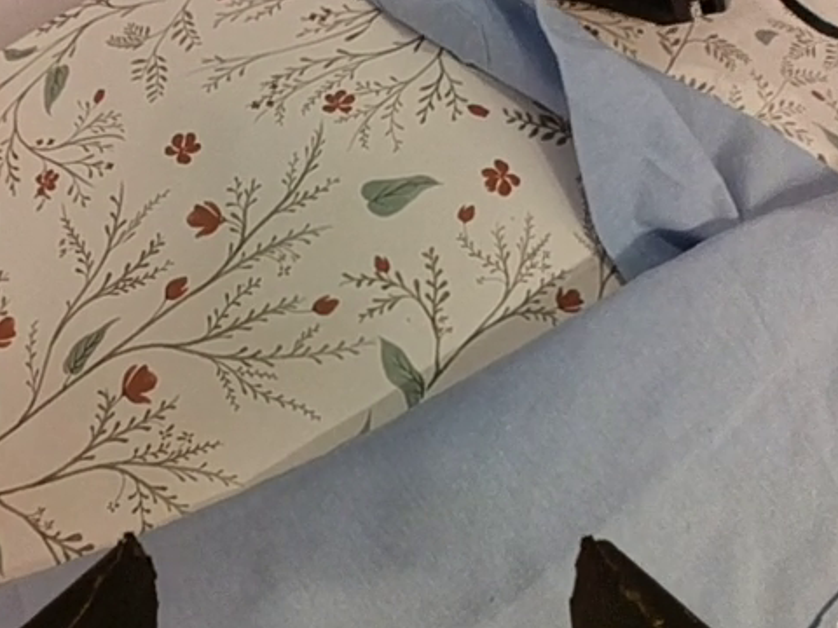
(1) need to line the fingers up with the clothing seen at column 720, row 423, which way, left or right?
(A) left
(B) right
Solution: (B) right
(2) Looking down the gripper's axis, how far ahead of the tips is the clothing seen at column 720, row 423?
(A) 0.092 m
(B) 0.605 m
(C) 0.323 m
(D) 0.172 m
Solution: (A) 0.092 m
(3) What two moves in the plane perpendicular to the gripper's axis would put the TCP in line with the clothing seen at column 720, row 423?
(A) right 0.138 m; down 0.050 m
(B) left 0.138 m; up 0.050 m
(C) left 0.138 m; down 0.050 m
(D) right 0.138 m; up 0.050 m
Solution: (A) right 0.138 m; down 0.050 m
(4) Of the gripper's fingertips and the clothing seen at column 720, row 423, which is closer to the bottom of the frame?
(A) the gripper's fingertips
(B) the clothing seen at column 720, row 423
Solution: (A) the gripper's fingertips
